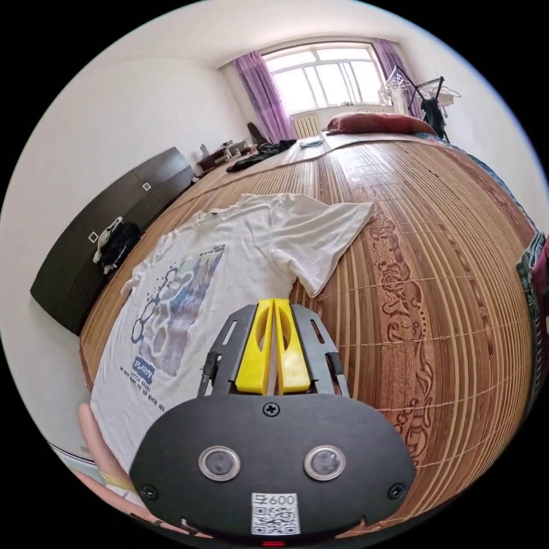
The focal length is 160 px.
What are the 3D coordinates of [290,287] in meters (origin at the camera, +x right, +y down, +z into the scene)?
(0.021, 0.009, 0.232)

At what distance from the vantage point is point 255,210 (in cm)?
41.4

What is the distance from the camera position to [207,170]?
6.051 ft

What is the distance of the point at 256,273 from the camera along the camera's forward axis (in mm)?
273

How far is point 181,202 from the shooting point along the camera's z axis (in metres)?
0.944

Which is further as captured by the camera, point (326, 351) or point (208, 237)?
point (208, 237)

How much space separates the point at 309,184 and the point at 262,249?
0.256 metres

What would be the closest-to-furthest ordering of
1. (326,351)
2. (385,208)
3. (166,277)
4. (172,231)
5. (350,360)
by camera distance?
(326,351), (350,360), (385,208), (166,277), (172,231)

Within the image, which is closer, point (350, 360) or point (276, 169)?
point (350, 360)

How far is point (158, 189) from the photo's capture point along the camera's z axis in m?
1.339

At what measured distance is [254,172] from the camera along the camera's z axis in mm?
660

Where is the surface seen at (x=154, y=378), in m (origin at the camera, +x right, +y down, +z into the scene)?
(-0.229, 0.183, 0.217)

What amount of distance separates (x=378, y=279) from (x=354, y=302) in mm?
40

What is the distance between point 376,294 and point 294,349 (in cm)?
13.2

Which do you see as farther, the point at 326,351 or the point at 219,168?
the point at 219,168

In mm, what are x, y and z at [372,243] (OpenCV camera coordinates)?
(132, -52, 193)

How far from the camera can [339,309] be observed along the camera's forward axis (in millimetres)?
173

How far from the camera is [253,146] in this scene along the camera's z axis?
2.171 metres

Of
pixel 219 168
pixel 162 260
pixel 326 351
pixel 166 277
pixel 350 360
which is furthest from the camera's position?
pixel 219 168

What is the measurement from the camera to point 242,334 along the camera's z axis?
0.260 feet

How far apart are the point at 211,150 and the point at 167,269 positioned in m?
2.714

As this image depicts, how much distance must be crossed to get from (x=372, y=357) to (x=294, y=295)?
0.418ft

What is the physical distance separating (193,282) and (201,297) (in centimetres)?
6.1
